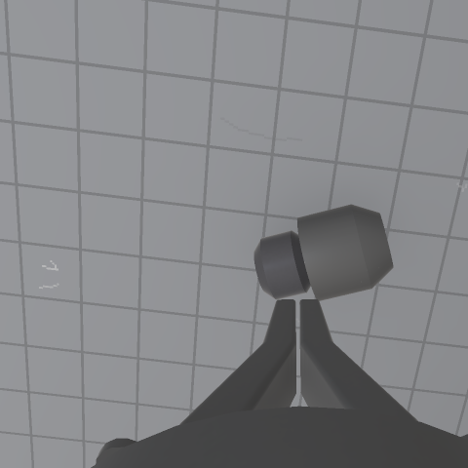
Quick one: is pixel column 253, row 67 leftward of the tool tip? Yes or no?
Yes
To have my jaws aim straight at pixel column 100, row 41, which way in my camera view: up or down?
Up
Give the lateral move that would center the gripper on the plug at column 326, row 254.
Right 0.7 centimetres
Self-check: in my camera frame, up or down to aim at pixel column 253, row 67?
Up
does the gripper need to shift right to line up with pixel column 100, row 41
Yes or no?
No
how much further does the gripper need to advance to be level with the plug at column 326, row 254
~3.0 centimetres
Determine the vertical component, in the gripper camera image, of the plug at column 326, row 254's offset from the gripper's pointing line.
Up 0.3 centimetres
